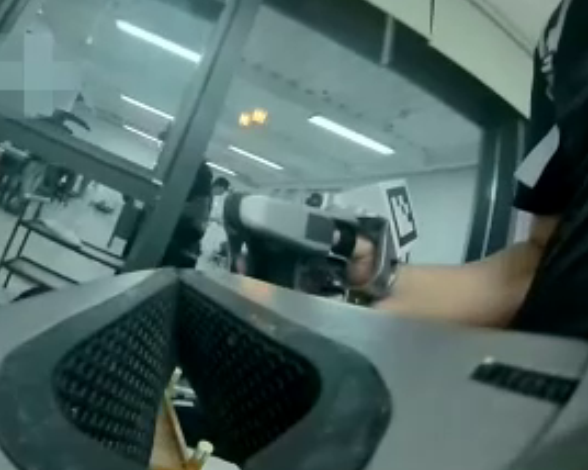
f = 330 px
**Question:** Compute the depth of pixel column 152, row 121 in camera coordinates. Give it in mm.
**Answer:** 1050 mm

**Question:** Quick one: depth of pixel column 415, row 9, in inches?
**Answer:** 51.9 in

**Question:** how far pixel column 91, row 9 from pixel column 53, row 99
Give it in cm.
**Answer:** 41.3 cm

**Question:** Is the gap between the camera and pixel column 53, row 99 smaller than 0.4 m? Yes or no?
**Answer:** No

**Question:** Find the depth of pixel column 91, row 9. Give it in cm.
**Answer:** 88.8 cm

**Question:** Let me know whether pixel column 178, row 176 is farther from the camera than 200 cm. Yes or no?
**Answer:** No

